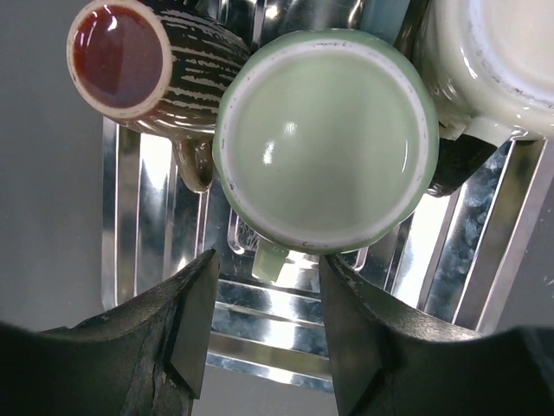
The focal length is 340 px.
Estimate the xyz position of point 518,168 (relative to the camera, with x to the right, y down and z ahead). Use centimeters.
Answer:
(13.5, -2.4, 18.8)

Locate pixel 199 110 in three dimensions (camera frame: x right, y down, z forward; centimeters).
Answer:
(-3.2, -4.2, 14.1)

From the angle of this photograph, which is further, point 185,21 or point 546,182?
point 546,182

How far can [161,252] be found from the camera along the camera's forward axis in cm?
23.6

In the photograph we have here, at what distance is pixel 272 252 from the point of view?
5.72 inches

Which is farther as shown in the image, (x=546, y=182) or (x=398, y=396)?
(x=546, y=182)

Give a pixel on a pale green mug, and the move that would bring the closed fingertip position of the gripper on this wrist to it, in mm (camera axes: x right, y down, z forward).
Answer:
[325, 152], offset (20, -40, -34)

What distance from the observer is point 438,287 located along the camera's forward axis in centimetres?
21.4

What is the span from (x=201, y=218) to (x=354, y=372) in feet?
0.529

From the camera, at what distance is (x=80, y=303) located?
259 millimetres

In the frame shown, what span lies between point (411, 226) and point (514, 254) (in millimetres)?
59

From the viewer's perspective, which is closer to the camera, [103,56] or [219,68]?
[103,56]

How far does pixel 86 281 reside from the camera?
25.2cm

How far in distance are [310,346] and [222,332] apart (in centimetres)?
6.4

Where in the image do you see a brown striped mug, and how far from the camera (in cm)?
(151, 69), 11.9 cm

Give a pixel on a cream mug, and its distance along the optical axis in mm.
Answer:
[498,61], 103 mm

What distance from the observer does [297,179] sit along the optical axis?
0.119m

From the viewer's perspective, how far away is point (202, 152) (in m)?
0.178

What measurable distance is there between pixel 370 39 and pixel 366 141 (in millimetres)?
32

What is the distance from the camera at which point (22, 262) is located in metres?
0.257
